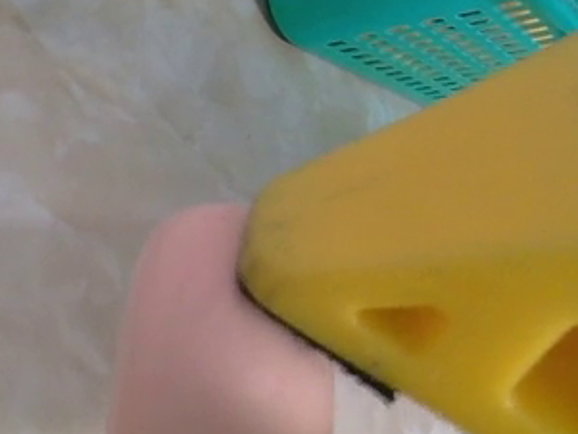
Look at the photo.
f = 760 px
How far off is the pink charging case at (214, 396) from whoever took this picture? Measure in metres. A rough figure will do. ~0.06 m
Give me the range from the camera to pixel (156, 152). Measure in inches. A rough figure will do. ~9 in
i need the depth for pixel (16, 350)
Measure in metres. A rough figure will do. ~0.17 m
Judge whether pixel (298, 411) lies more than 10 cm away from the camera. no
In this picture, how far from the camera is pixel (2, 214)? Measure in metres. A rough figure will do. ~0.18 m
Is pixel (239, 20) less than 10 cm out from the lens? no
